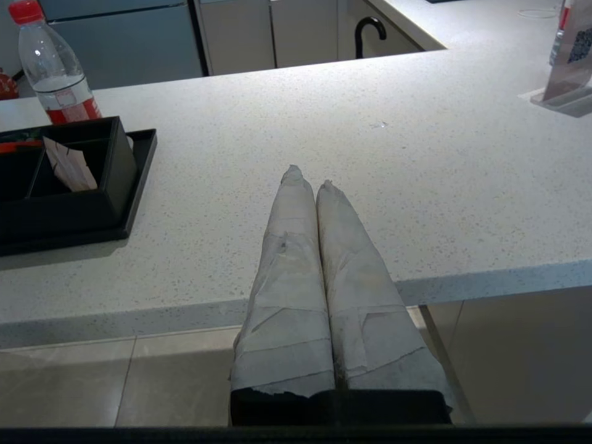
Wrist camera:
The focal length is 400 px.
- Say which is more distant from the camera: the spot at pixel x=533, y=387 or the spot at pixel x=64, y=175.
= spot at pixel x=533, y=387
- Say which is more distant from the camera: the spot at pixel x=353, y=169 or the spot at pixel x=14, y=212.
= spot at pixel x=353, y=169
- Say which is more distant from the camera: the spot at pixel x=496, y=270 or the spot at pixel x=73, y=242.
= spot at pixel x=73, y=242
- Let me know the depth of the spot at pixel x=41, y=138. [inches] Number only.
= 17.7
- Distance from the spot at pixel x=533, y=387 to the spot at pixel x=353, y=169 in inches? Number only.
= 21.3
